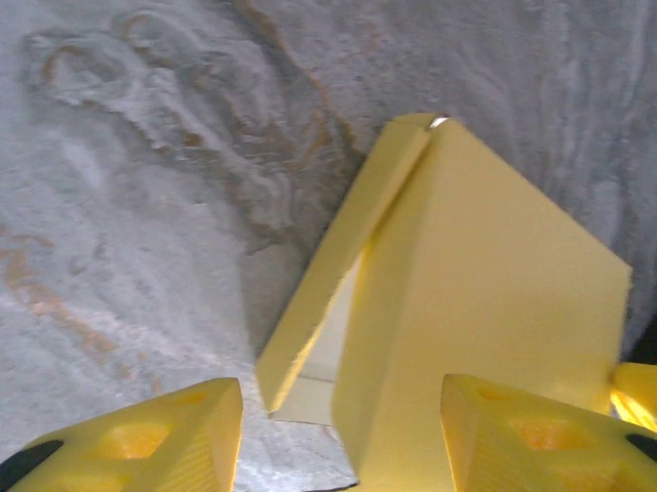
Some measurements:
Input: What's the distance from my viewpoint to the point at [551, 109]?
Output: The camera is 21.3 centimeters from the point at [551, 109].
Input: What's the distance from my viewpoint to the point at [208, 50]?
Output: The camera is 13.7 centimeters from the point at [208, 50].
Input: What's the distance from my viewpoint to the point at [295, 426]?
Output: The camera is 22.6 centimeters from the point at [295, 426].
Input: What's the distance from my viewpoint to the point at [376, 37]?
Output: The camera is 15.9 centimeters from the point at [376, 37].
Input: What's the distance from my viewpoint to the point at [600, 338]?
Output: The camera is 22.9 centimeters from the point at [600, 338].
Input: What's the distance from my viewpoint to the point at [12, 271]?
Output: The camera is 13.8 centimeters from the point at [12, 271].
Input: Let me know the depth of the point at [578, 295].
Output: 21.2 centimeters.
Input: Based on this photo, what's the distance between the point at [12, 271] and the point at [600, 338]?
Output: Roughly 28.3 centimeters.
